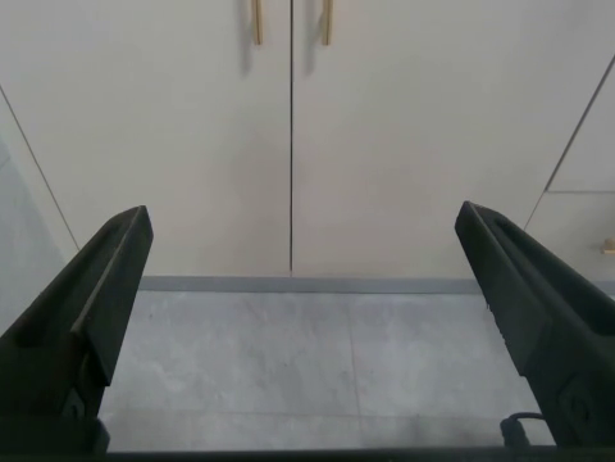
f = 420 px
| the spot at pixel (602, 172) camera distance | 66.7 centimeters |
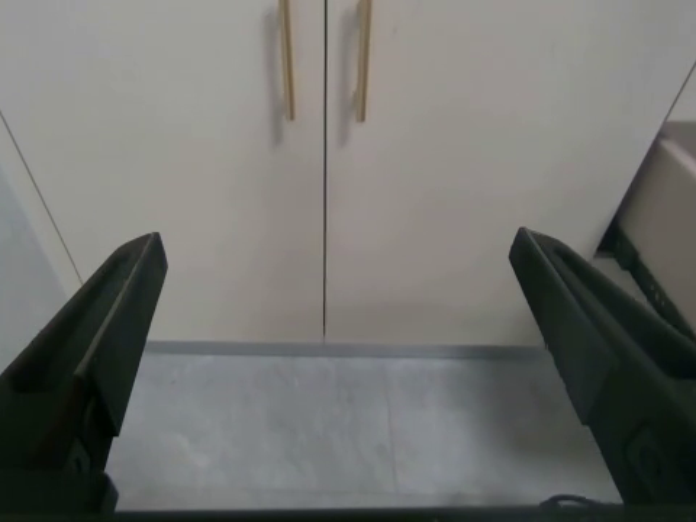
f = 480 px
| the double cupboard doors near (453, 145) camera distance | 59.9 centimeters |
